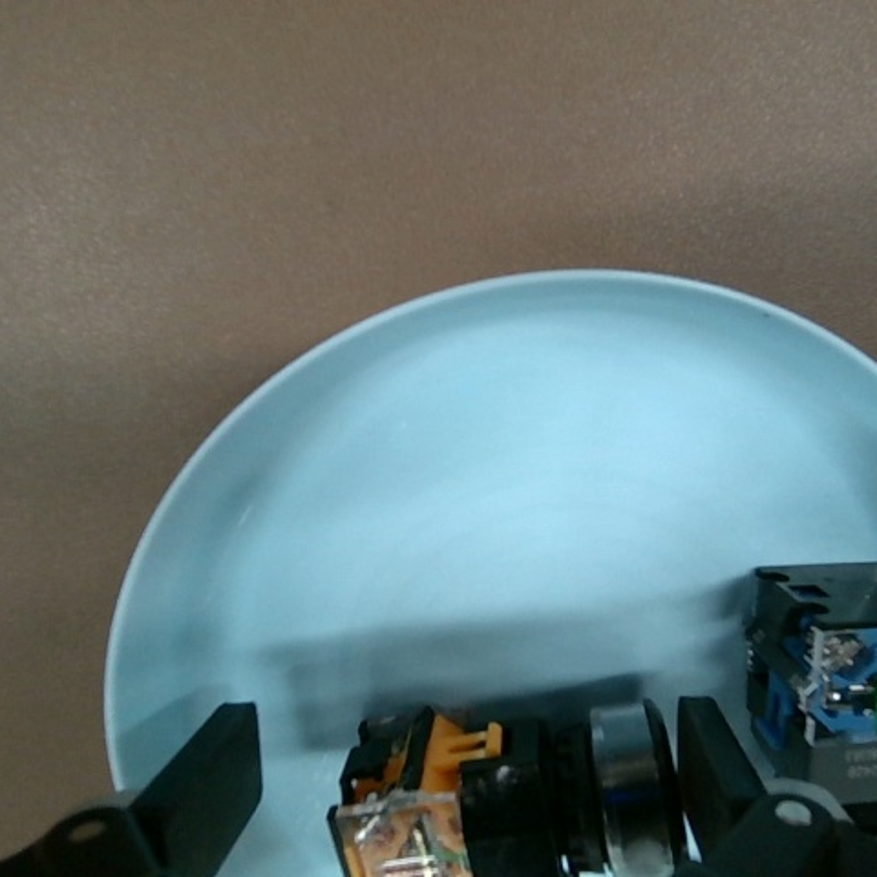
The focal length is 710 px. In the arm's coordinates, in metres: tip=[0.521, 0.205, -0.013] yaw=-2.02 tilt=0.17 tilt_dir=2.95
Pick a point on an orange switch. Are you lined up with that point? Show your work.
Orange switch: pixel (455, 806)
Spot straight below the gripper: (472, 714)
Offset right in the image ≈ -0.003 m
Offset up in the image ≈ 0.003 m
Image right, in the arm's axes = (cos(yaw), sin(yaw)) = (cos(-2.02), sin(-2.02)) = (-0.434, -0.901)
Image up, in the arm's axes = (-sin(yaw), cos(yaw)) = (0.901, -0.434)
Move = offset right × image right + offset up × image up = -0.003 × (-0.434, -0.901) + 0.003 × (0.901, -0.434) = (0.004, 0.001) m
New position = tip + move = (0.521, 0.205) + (0.004, 0.001) = (0.525, 0.206) m
Distance to move = √(0.004² + 0.001²) = 0.004 m
Lined up (within 0.02 m)? 0.004 < 0.02, so yes
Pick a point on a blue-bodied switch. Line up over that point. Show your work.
Blue-bodied switch: pixel (868, 684)
Spot straight below the gripper: (472, 714)
Offset right in the image ≈ 0.076 m
Offset up in the image ≈ 0.024 m
Image right, in the arm's axes = (cos(yaw), sin(yaw)) = (cos(-2.02), sin(-2.02)) = (-0.434, -0.901)
Image up, in the arm's axes = (-sin(yaw), cos(yaw)) = (0.901, -0.434)
Move = offset right × image right + offset up × image up = 0.076 × (-0.434, -0.901) + 0.024 × (0.901, -0.434) = (-0.011, -0.079) m
New position = tip + move = (0.521, 0.205) + (-0.011, -0.079) = (0.510, 0.126) m
Distance to move = √((-0.011)² + (-0.079)²) = 0.080 m
Lined up already (within 0.02 m)? 0.080 ≥ 0.02, so no
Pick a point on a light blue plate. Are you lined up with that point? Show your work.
Light blue plate: pixel (532, 474)
Spot straight below the gripper: (472, 714)
Offset right in the image ≈ 0.015 m
Offset up in the image ≈ 0.059 m
Image right, in the arm's axes = (cos(yaw), sin(yaw)) = (cos(-2.02), sin(-2.02)) = (-0.434, -0.901)
Image up, in the arm's axes = (-sin(yaw), cos(yaw)) = (0.901, -0.434)
Move = offset right × image right + offset up × image up = 0.015 × (-0.434, -0.901) + 0.059 × (0.901, -0.434) = (0.047, -0.039) m
New position = tip + move = (0.521, 0.205) + (0.047, -0.039) = (0.568, 0.166) m
Distance to move = √(0.047² + (-0.039)²) = 0.061 m
Lined up (within 0.02 m)? 0.061 ≥ 0.02, so no
